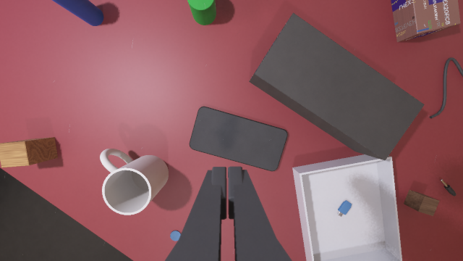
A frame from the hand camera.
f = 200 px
The distance from the fingertips to the box located at [335, 90] is 9.5 inches.
With the gripper as reference, the mug located at [131, 185] sits to the left.
Projected onto the approach axis, the distance from the fingertips to pixel [175, 65] comes to 10.7 inches.
Measured at the fingertips, my distance to the phone located at [238, 138] is 9.5 inches.
To point right at the plug located at [344, 208], I need to shift 8.3 inches to the right and 9.1 inches down.
The arm's lateral step to align the jaws with the coin located at [175, 235] is 3.8 inches to the left.
The lateral correction needed for the tray located at [364, 215] is to the right.
The gripper, to aim squarely at the cylinder located at [83, 10], must move in the image up.
